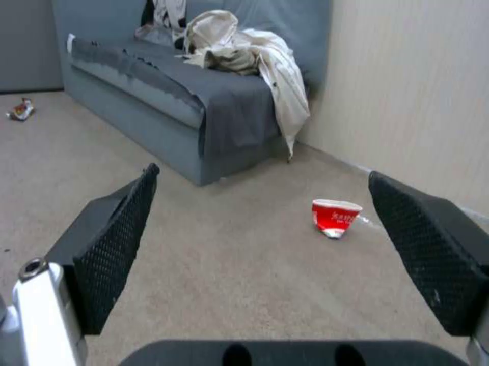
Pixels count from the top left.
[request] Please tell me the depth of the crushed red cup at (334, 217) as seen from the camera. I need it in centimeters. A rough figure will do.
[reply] about 76 cm
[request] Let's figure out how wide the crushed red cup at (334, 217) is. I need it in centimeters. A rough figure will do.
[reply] about 12 cm
